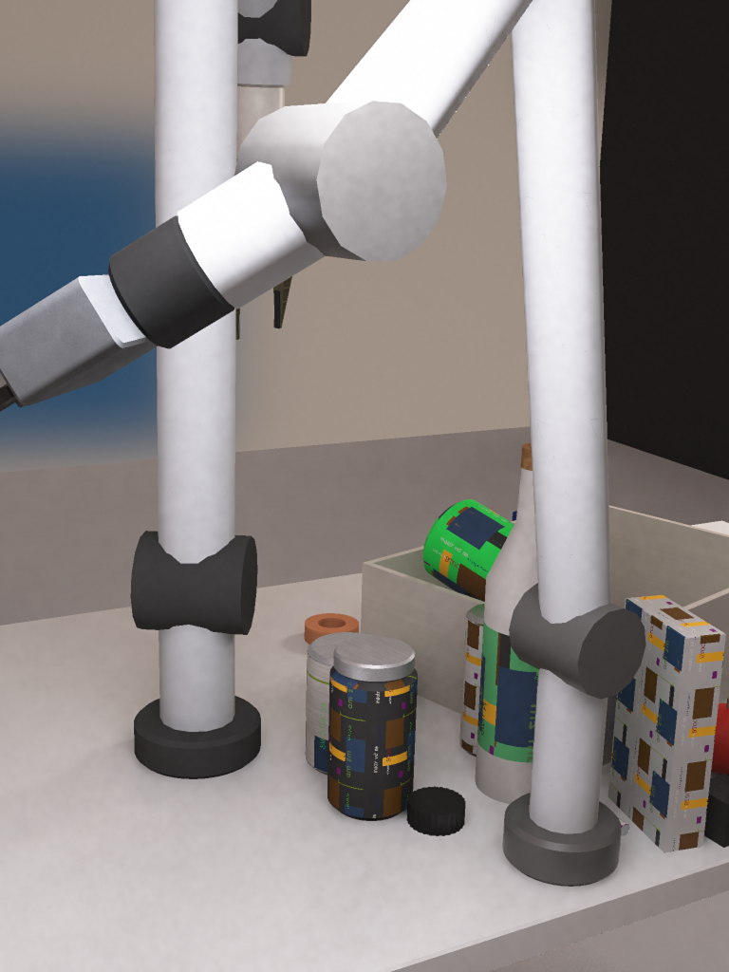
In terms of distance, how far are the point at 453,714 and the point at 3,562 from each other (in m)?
3.292

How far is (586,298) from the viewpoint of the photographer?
0.773m

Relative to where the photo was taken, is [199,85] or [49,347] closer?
[49,347]

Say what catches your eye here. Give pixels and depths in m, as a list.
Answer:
- box (668, 725): 0.915 m

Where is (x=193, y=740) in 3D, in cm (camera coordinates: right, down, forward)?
(-14.8, 22.0, 102.1)

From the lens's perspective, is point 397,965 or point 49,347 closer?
point 49,347

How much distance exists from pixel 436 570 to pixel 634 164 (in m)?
5.344

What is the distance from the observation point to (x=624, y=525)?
146.6cm

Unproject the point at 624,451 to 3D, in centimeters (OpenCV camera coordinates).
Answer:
(135.6, -18.1, 618.7)

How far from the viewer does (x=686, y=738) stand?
91.0 centimetres

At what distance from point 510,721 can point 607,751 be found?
0.139 metres

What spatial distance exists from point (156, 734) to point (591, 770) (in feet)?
1.249

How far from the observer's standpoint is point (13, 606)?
375.0cm

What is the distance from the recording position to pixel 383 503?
505.9 cm

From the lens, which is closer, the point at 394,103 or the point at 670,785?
the point at 394,103

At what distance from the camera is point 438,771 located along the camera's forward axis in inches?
41.43

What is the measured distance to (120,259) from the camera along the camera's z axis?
0.541 meters

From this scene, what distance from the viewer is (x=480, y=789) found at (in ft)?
3.343
